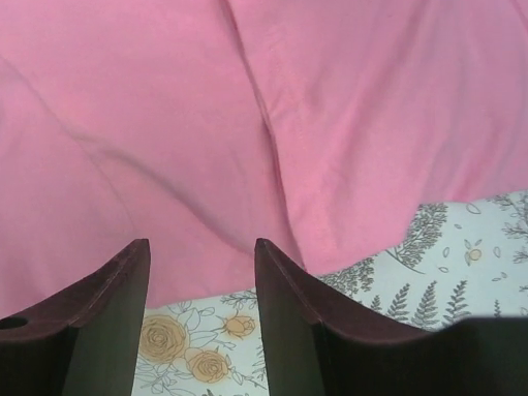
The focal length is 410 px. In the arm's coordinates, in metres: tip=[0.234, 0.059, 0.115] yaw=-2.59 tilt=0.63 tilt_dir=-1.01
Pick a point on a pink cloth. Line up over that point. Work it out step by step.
Pink cloth: at (200, 98)
Spot straight below the gripper: (203, 187)
Offset right in the picture ~ -0.001 m
Offset up in the picture ~ 0.051 m
Picture right, in the arm's axes = (cos(yaw), sin(yaw)) = (cos(-2.59), sin(-2.59)) = (-0.852, -0.524)
Picture up, in the arm's axes = (-sin(yaw), cos(yaw)) = (0.524, -0.852)
Move = offset right * picture right + offset up * picture up = -0.001 * (-0.852, -0.524) + 0.051 * (0.524, -0.852) = (0.028, -0.043) m
New position = tip + move = (0.234, 0.059) + (0.028, -0.043) = (0.262, 0.016) m
Length of the move = sqrt(0.028**2 + (-0.043)**2) = 0.051 m
Lined up already (within 0.02 m)? 0.051 >= 0.02, so no
